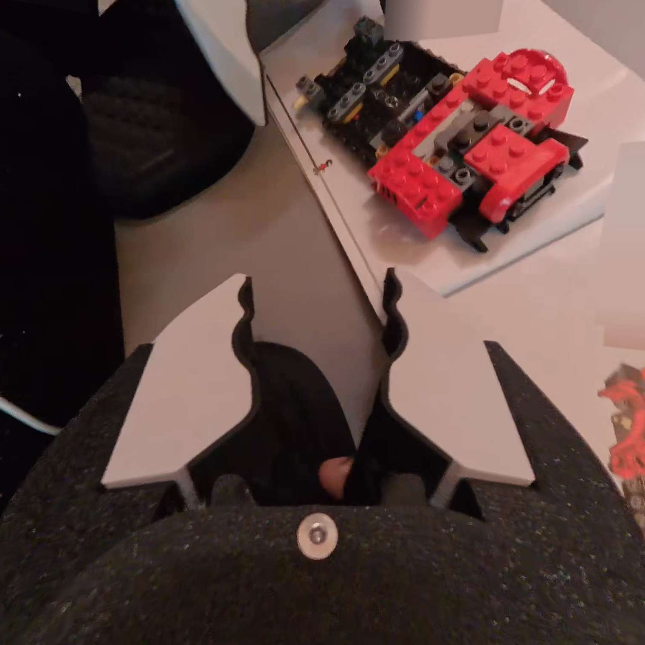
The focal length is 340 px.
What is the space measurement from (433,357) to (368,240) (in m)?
0.085

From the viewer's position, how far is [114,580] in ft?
0.158

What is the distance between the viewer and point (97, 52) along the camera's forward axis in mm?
236

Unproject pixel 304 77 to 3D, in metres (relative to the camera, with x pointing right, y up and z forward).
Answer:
(-0.009, 0.130, 0.172)

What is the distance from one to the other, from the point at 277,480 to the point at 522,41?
0.710 feet

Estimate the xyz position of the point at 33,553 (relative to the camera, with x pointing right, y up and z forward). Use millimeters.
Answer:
(-43, -34, 54)

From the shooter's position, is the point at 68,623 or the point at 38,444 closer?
the point at 68,623

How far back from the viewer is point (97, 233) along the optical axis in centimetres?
21.9

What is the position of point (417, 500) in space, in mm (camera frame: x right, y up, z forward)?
(16, -29, 59)

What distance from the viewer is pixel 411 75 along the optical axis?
0.506 feet

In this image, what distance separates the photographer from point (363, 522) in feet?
0.174

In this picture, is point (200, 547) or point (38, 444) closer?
point (200, 547)

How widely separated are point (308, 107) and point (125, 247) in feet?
0.484

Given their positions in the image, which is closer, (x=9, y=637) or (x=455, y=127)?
(x=9, y=637)

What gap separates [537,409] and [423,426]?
2.5 centimetres

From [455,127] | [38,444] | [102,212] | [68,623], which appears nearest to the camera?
[68,623]

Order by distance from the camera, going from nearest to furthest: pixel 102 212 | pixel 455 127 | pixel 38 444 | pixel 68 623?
pixel 68 623
pixel 455 127
pixel 38 444
pixel 102 212

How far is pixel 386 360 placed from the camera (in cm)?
15.1

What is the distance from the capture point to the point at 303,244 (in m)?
0.174

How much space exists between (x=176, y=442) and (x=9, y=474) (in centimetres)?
12.9

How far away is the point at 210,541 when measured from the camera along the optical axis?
51mm

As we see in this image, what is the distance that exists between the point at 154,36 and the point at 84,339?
0.660 feet

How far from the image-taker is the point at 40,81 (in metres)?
0.199
